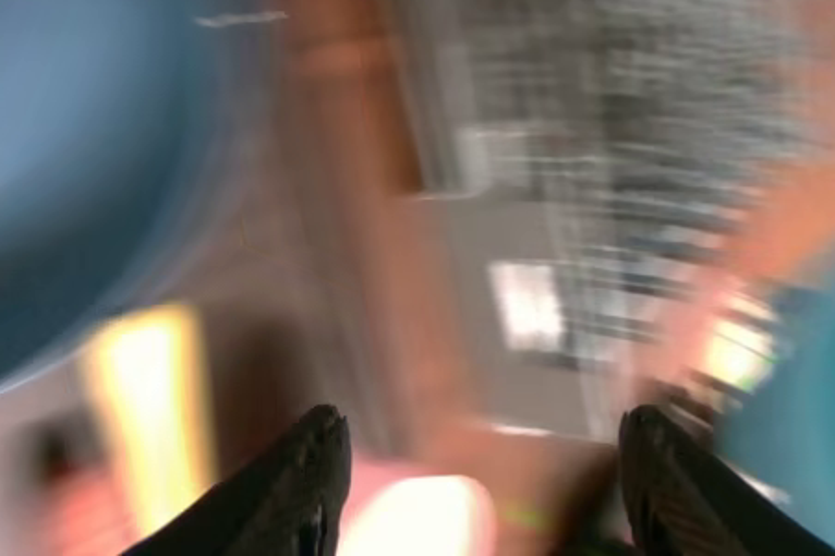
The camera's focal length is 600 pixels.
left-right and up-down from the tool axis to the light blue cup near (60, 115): 0.140 metres to the left / 0.018 metres up
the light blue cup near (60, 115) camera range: 0.198 metres
